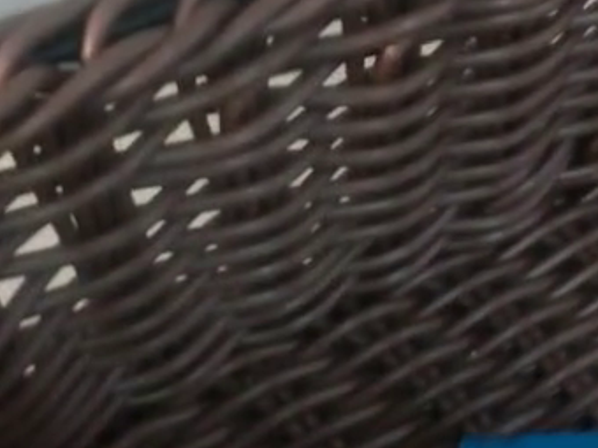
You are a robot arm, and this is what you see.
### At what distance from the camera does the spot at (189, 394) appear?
16.4cm

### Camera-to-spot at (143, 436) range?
16.0cm

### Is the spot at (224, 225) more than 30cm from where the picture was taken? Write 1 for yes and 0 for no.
0

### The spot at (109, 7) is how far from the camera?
12.7cm

